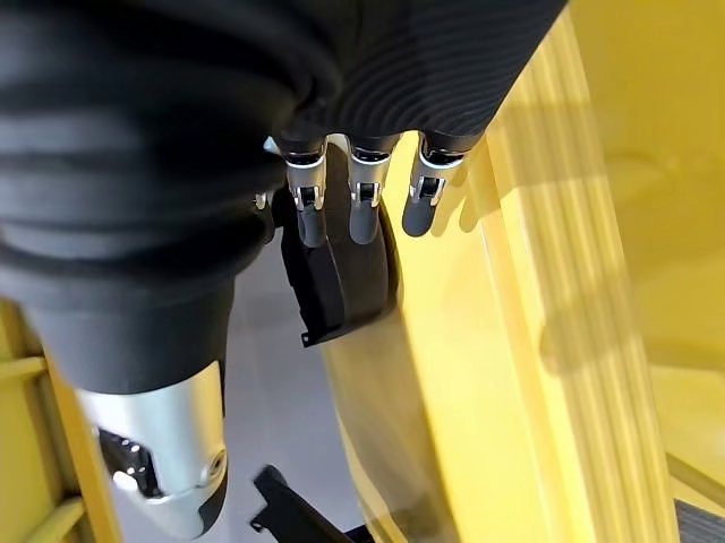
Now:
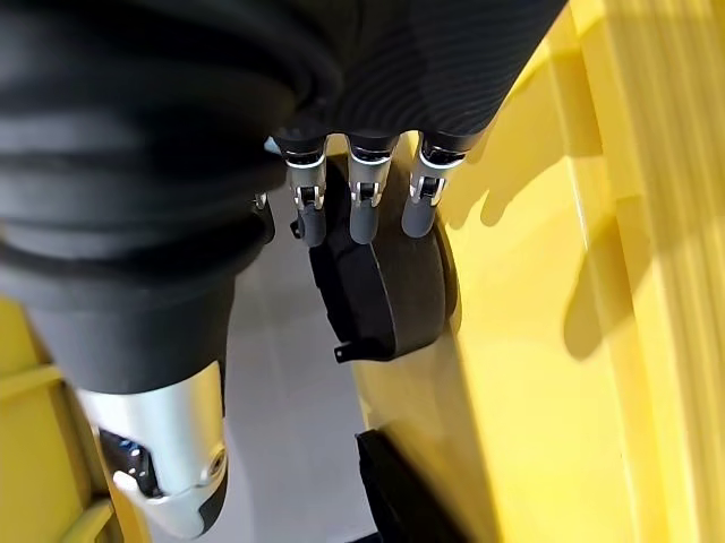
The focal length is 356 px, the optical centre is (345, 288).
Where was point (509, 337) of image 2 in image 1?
[439, 309]
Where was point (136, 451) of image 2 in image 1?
on the gripper
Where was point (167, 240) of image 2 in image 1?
on the gripper
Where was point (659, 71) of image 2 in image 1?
hidden
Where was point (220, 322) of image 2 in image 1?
on the gripper
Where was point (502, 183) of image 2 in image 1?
hidden
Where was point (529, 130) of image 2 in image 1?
hidden
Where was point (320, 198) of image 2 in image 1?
on the gripper
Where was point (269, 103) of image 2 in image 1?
on the gripper
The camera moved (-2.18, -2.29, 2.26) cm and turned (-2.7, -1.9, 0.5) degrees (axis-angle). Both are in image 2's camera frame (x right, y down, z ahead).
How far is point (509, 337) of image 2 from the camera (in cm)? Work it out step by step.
Same point in image 1: (439, 309)
Lens distortion: small
With the camera's turn undone = (439, 309) rotated by (2.7, 1.9, -0.5) degrees = (452, 291)
Parallax in x = 452 - 509 = -57 px
Pixels from centre = 452 - 345 = 107 px
Depth = (focal length * move right - pixels from centre * move ahead) / parallax = (356 * (-2.18) - 107 * 2.26) / (-57) = (-776.08 - 241.82) / (-57) = -1017.9 / (-57) = 17.9 cm
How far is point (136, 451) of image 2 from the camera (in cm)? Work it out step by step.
Same point in image 1: it moves with the camera, so can't triangulate
Depth by eye: about 7.0 cm
